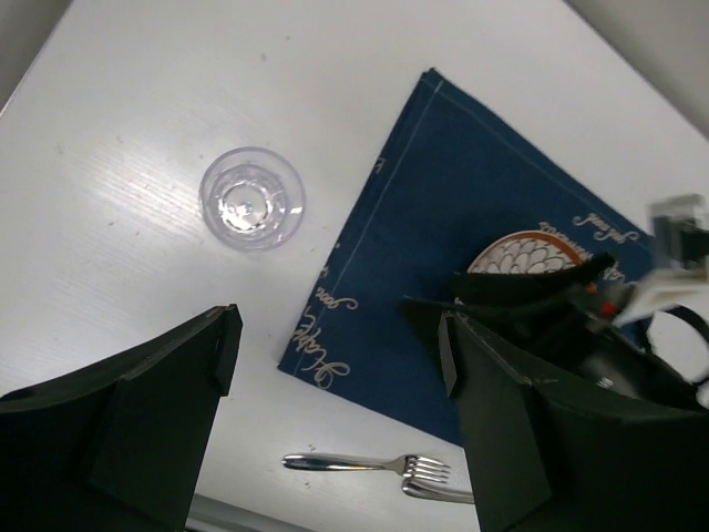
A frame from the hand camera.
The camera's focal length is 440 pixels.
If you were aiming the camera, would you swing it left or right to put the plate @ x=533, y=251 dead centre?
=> right
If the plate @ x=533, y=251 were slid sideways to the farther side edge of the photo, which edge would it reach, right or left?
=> left
